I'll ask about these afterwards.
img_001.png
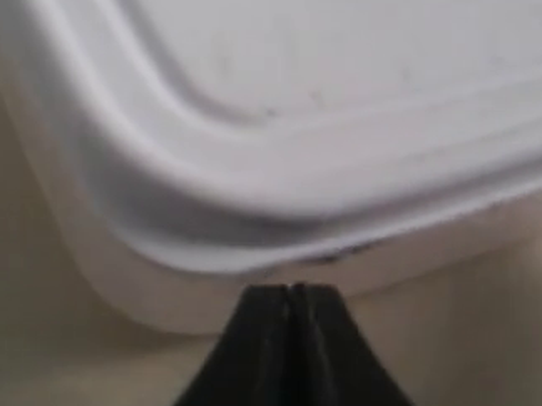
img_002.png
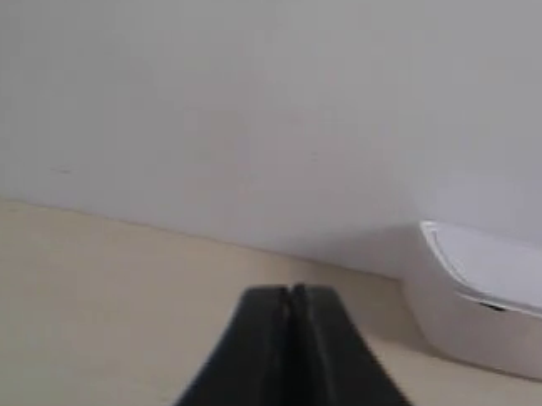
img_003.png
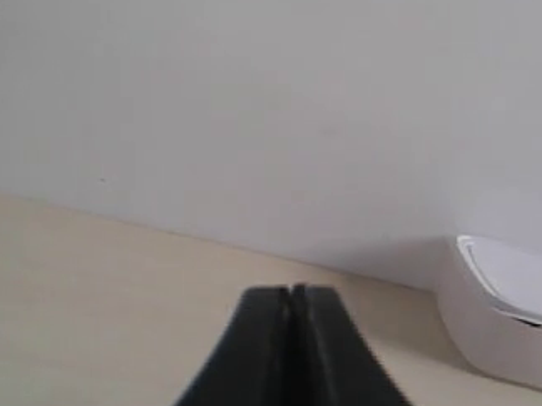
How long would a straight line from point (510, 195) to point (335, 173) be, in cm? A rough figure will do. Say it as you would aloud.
Sixteen centimetres.
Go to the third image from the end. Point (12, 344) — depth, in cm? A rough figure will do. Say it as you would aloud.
Fourteen centimetres.
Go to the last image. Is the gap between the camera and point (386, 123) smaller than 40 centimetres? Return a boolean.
False
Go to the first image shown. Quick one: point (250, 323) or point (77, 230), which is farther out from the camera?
Point (77, 230).
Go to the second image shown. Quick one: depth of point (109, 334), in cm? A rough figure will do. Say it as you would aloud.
Fifty-six centimetres.
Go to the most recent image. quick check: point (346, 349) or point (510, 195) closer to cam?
Point (346, 349).
